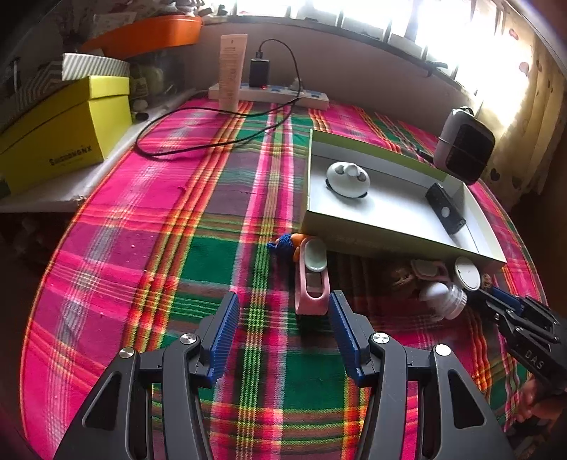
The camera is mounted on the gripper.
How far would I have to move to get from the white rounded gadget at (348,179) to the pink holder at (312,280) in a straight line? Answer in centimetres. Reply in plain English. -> It's about 12.6 cm.
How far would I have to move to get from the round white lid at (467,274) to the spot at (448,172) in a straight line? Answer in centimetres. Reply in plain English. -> It's about 27.3 cm.
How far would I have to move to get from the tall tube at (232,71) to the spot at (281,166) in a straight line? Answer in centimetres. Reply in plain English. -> It's about 20.4 cm.
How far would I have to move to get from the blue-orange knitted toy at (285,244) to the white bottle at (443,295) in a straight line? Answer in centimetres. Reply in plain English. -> It's about 12.8 cm.
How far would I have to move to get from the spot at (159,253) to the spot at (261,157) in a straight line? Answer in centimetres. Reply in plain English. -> It's about 15.4 cm.
